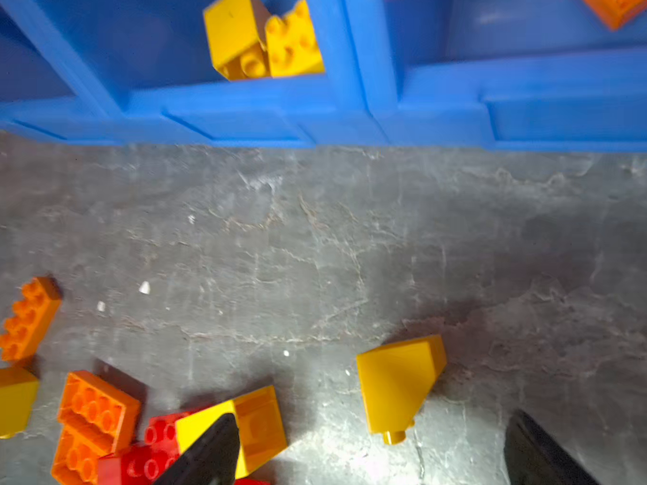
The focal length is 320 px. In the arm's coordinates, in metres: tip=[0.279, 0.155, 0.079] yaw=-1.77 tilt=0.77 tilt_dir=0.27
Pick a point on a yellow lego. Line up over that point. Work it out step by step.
Yellow lego: at (400, 369)
Spot straight below the gripper: (398, 406)
Offset right in the picture ≈ 0.001 m
Offset up in the picture ≈ 0.014 m
Picture right, in the arm's axes = (cos(yaw), sin(yaw)) = (cos(-1.77), sin(-1.77)) = (-0.198, -0.980)
Picture up, in the arm's axes = (-sin(yaw), cos(yaw)) = (0.980, -0.198)
Move = offset right × picture right + offset up × picture up = 0.001 × (-0.198, -0.980) + 0.014 × (0.980, -0.198) = (0.014, -0.004) m
New position = tip + move = (0.279, 0.155) + (0.014, -0.004) = (0.293, 0.151) m
Length of the move = √(0.014² + (-0.004)²) = 0.015 m
Lined up before the move (within 0.02 m)? 0.015 < 0.02, so yes
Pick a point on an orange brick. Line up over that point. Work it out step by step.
Orange brick: at (27, 327)
Spot straight below the gripper: (398, 406)
Offset right in the picture ≈ -0.317 m
Offset up in the picture ≈ 0.027 m
Picture right, in the arm's axes = (cos(yaw), sin(yaw)) = (cos(-1.77), sin(-1.77)) = (-0.198, -0.980)
Picture up, in the arm's axes = (-sin(yaw), cos(yaw)) = (0.980, -0.198)
Move = offset right × picture right + offset up × picture up = -0.317 × (-0.198, -0.980) + 0.027 × (0.980, -0.198) = (0.089, 0.305) m
New position = tip + move = (0.279, 0.155) + (0.089, 0.305) = (0.368, 0.460) m
Length of the move = √(0.089² + 0.305²) = 0.318 m
Lined up before the move (within 0.02 m)? 0.318 ≥ 0.02, so no
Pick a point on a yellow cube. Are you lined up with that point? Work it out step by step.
Yellow cube: at (253, 408)
Spot straight below the gripper: (398, 406)
Offset right in the picture ≈ -0.079 m
Offset up in the picture ≈ -0.010 m
Picture right, in the arm's axes = (cos(yaw), sin(yaw)) = (cos(-1.77), sin(-1.77)) = (-0.198, -0.980)
Picture up, in the arm's axes = (-sin(yaw), cos(yaw)) = (0.980, -0.198)
Move = offset right × picture right + offset up × picture up = -0.079 × (-0.198, -0.980) + (-0.010) × (0.980, -0.198) = (0.006, 0.079) m
New position = tip + move = (0.279, 0.155) + (0.006, 0.079) = (0.285, 0.234) m
Length of the move = √(0.006² + 0.079²) = 0.079 m
Lined up (within 0.02 m)? 0.079 ≥ 0.02, so no
